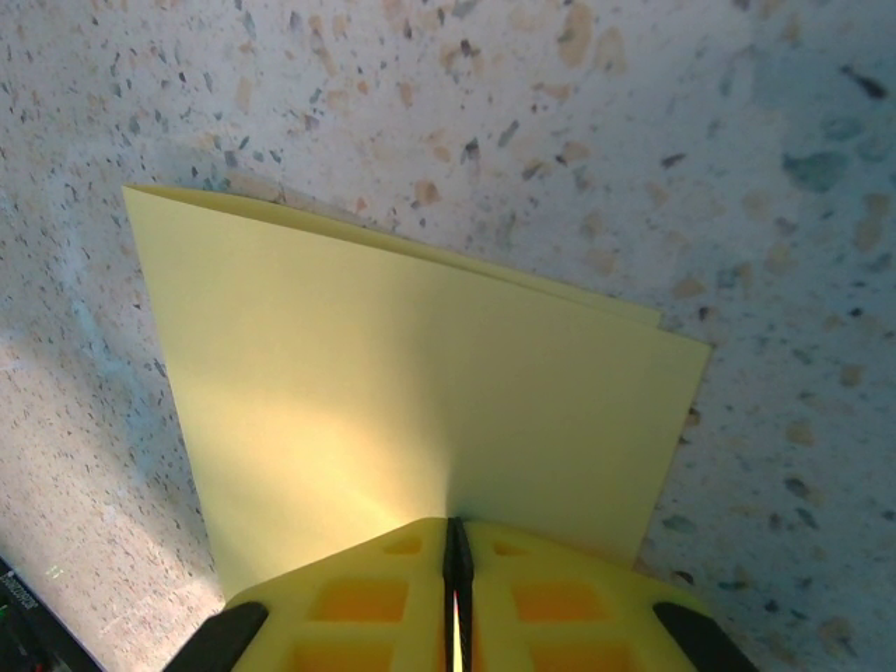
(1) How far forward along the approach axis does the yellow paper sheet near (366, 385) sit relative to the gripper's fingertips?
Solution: 1.0 cm.
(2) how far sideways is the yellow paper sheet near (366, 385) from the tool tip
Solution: Left by 1.5 cm.
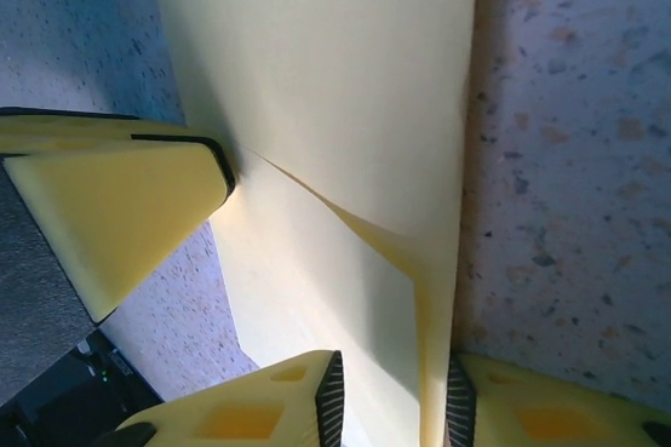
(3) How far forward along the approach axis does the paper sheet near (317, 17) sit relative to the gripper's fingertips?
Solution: 1.8 cm.
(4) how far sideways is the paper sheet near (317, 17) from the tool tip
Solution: Left by 1.3 cm.
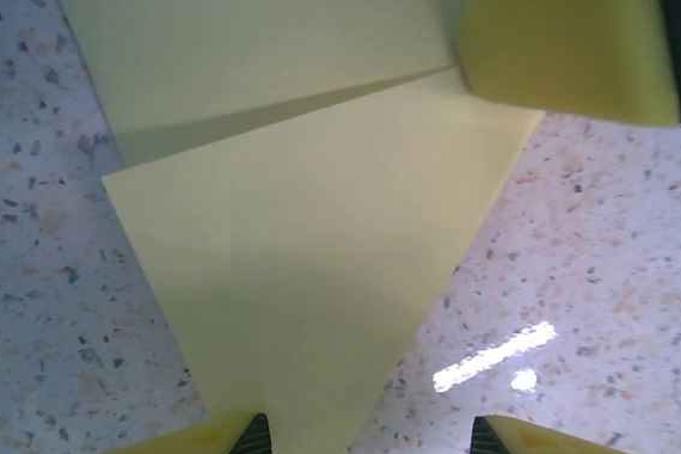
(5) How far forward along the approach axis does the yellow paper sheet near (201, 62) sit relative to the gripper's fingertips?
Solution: 4.1 cm.
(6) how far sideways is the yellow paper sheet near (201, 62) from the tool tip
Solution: Left by 3.7 cm.
